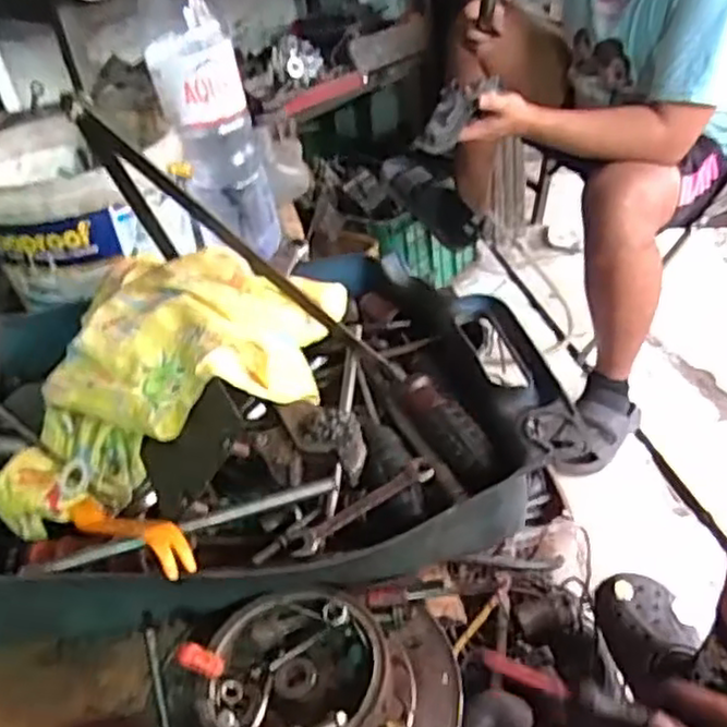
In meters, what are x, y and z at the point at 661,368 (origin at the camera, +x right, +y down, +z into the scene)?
(0.736, 0.015, 1.804)

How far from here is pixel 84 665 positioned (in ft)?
1.594

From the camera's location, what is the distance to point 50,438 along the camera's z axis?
570 mm

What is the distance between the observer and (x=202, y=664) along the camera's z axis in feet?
1.330

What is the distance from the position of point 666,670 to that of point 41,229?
0.775m

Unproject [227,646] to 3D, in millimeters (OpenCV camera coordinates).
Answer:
(-78, 165, 435)

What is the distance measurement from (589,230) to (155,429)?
3.150 feet

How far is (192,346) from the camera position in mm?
534

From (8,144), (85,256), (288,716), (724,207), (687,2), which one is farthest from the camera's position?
(724,207)

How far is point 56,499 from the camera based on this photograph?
535 mm

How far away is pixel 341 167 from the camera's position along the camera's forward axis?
226.2 cm

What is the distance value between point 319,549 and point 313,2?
2.163m

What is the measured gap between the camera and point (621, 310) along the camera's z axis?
1392mm

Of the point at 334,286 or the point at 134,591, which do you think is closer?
the point at 134,591

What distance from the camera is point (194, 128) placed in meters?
0.818

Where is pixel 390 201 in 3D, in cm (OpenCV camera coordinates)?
(6.9, -38.5, 181.3)

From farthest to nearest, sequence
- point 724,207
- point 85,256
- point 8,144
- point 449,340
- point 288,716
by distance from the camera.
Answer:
point 724,207, point 8,144, point 85,256, point 449,340, point 288,716

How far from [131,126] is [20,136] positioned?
0.113m

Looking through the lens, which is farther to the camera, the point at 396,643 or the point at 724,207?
the point at 724,207

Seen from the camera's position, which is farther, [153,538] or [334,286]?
[334,286]

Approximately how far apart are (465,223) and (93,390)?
138.2 centimetres

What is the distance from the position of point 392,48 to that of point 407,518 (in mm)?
1800

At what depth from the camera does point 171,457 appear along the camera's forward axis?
50.4cm
